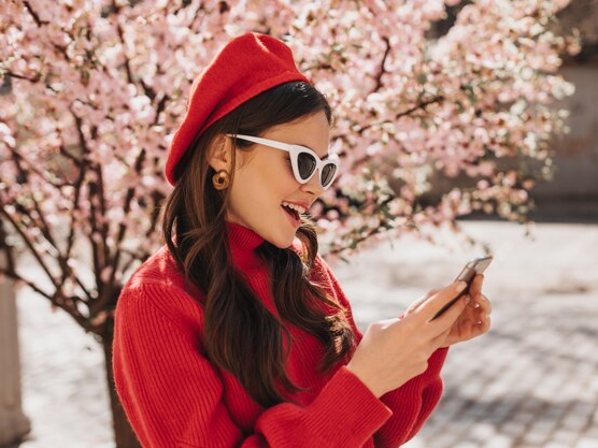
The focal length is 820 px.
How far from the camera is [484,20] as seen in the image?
3.51 meters

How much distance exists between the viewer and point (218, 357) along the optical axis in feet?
4.82

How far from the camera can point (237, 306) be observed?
1.54 metres

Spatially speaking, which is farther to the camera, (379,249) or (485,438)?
(379,249)

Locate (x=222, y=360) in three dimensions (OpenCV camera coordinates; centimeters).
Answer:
(-14, 24, 147)

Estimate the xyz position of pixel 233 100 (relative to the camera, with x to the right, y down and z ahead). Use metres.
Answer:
(-0.12, -0.24, 1.58)

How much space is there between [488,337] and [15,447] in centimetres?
414

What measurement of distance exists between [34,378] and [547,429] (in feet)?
12.3

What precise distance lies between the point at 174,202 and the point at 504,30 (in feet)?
6.96

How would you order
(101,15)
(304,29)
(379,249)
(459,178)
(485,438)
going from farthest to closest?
(459,178)
(379,249)
(485,438)
(101,15)
(304,29)

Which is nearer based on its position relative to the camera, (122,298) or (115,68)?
(122,298)

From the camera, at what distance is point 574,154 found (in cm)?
1862

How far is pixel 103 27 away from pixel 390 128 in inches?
42.3

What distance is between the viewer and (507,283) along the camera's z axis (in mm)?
9558

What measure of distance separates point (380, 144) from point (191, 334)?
1.84m

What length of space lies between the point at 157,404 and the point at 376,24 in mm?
2089

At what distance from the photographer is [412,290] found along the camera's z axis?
9.31 meters

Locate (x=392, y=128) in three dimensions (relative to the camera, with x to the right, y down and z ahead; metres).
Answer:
(0.33, -0.34, 2.92)

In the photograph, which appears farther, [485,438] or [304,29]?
[485,438]

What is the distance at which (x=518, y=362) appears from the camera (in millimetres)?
6507

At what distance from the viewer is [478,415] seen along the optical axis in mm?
5396

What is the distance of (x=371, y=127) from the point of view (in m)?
2.92

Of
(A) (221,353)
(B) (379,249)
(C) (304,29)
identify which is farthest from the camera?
(B) (379,249)
